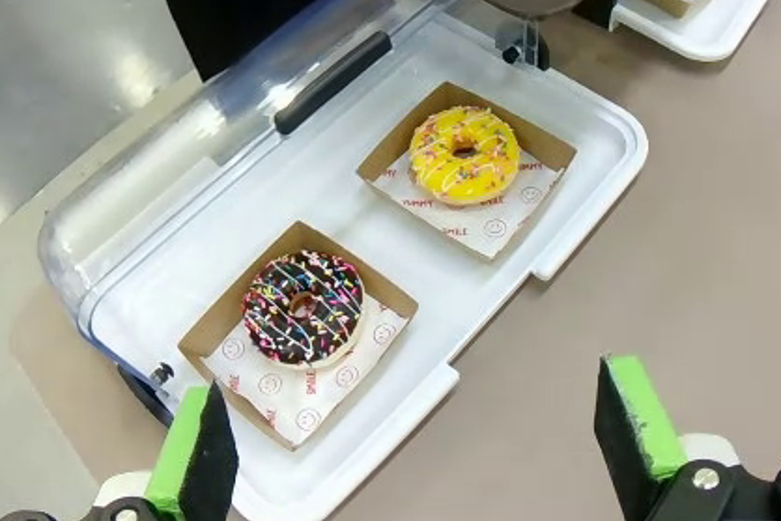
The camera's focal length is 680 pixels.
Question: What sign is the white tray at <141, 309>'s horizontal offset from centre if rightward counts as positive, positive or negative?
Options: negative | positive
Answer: negative

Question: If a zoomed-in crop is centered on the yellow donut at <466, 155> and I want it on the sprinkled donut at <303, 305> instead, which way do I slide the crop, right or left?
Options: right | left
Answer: left

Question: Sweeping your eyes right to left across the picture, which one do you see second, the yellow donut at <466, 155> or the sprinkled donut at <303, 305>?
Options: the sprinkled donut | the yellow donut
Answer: the sprinkled donut

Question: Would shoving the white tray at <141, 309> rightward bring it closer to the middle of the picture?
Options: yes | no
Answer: yes

